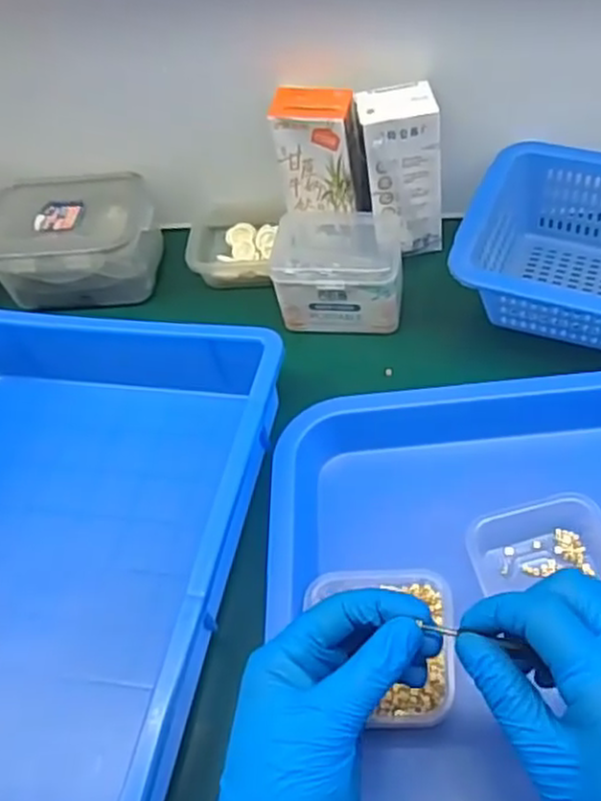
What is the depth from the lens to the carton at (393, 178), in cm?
54.8
